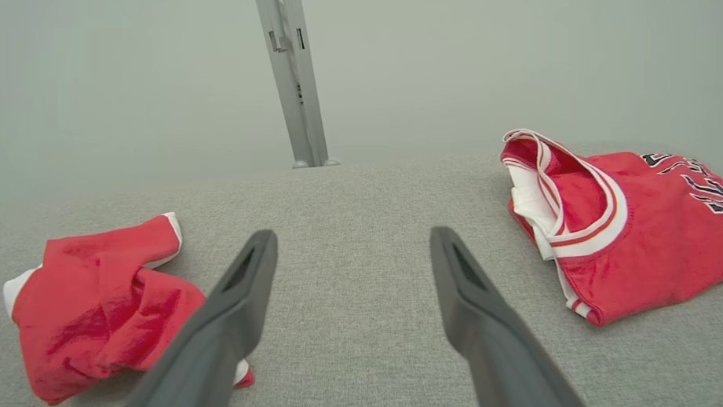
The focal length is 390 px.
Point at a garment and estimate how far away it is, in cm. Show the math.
Position in the image: (100, 311)
Edges: (20, 334), (178, 278)
Size in pixels = √((178 - 20)² + (334 - 278)²) = 168 px
True size ≈ 10.3 cm
Depth = focal length × true size / size in pixels = 390 × 10.3 / 168 = 23.9 cm
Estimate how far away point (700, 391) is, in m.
0.209
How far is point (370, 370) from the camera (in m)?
0.251
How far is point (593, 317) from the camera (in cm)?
24.4
